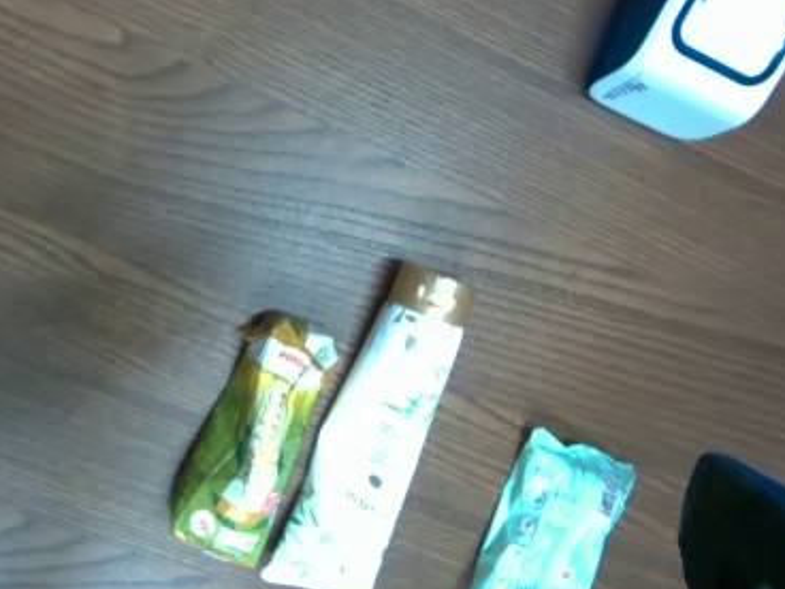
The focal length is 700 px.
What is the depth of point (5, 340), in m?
0.398
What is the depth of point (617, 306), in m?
0.470
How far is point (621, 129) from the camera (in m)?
0.466
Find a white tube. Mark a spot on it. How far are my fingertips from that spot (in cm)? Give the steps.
Where the fingertips would meet: pixel (300, 493), depth ≈ 9.5 cm
White tube: pixel (329, 555), depth ≈ 41.3 cm
Forward = object depth − fingertip depth = 41.3 − 9.5 = 31.8 cm
Right of the fingertips ≈ 1.4 cm
Down from the fingertips ≈ 15.0 cm
Distance = √(forward² + right² + down²) = √(31.8² + 1.4² + 15.0²) = 35.2 cm
